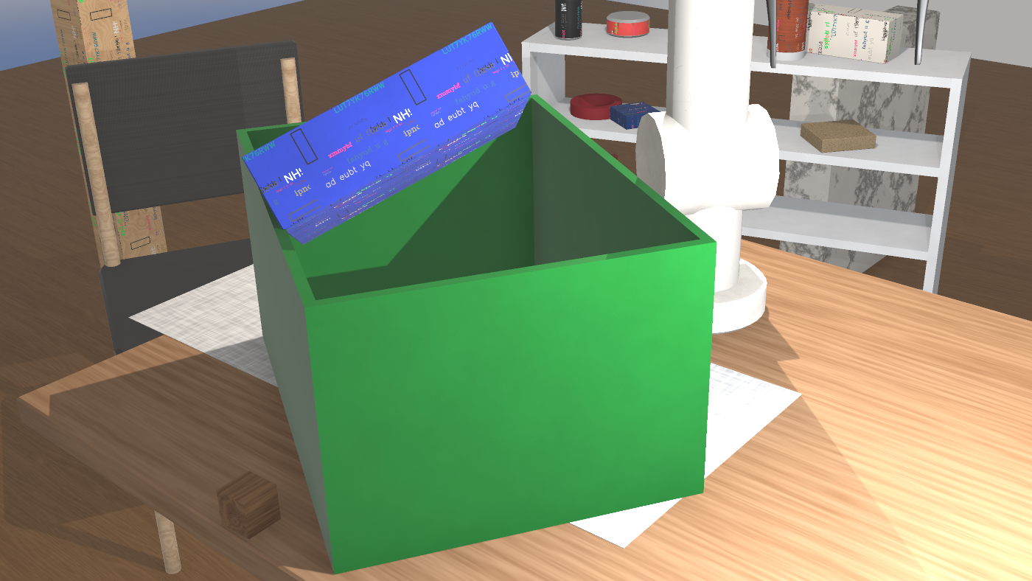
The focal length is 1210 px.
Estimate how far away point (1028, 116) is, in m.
4.49
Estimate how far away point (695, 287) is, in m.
0.89
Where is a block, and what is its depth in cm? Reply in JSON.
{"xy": [248, 504], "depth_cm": 92.3}
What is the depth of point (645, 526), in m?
0.94
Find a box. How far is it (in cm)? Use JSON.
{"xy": [391, 135], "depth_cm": 92.6}
